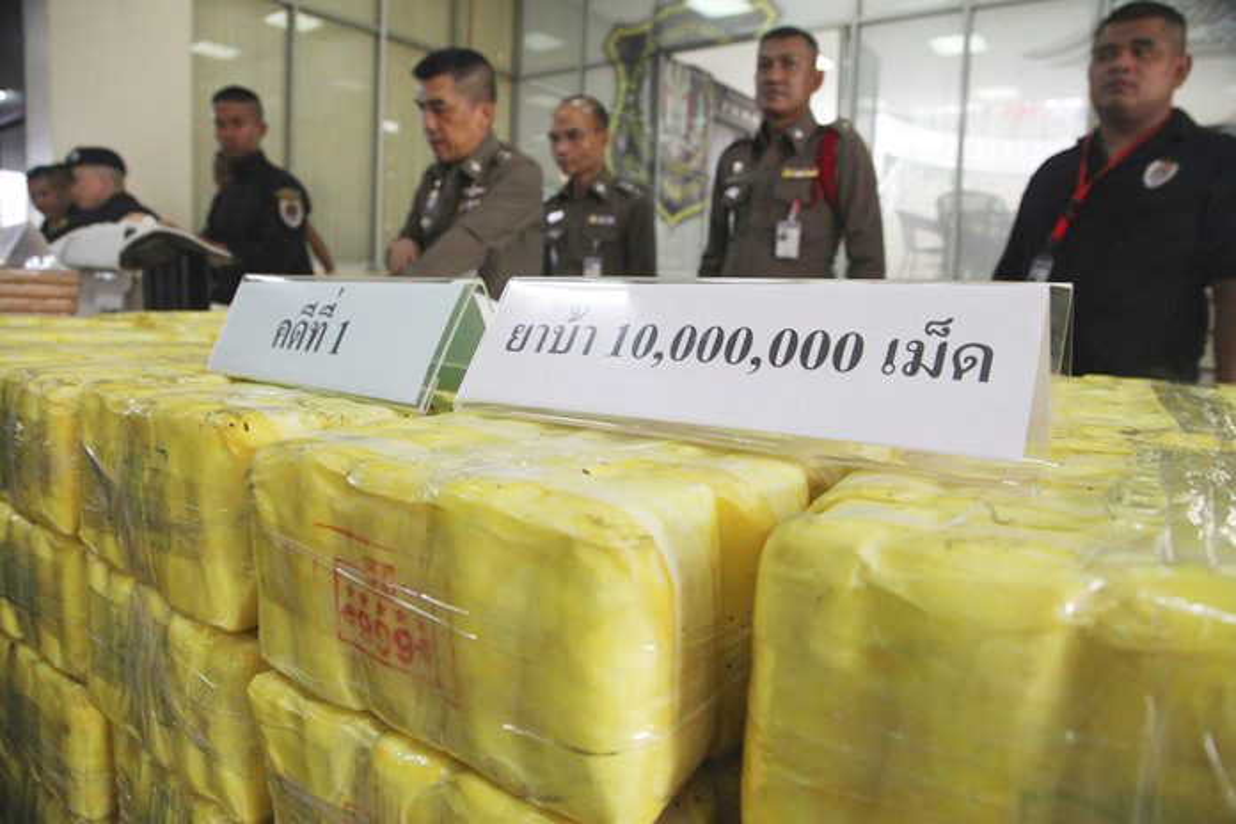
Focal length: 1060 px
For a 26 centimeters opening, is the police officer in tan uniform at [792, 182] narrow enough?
no
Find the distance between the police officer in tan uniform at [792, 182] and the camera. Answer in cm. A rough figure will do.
286 centimeters
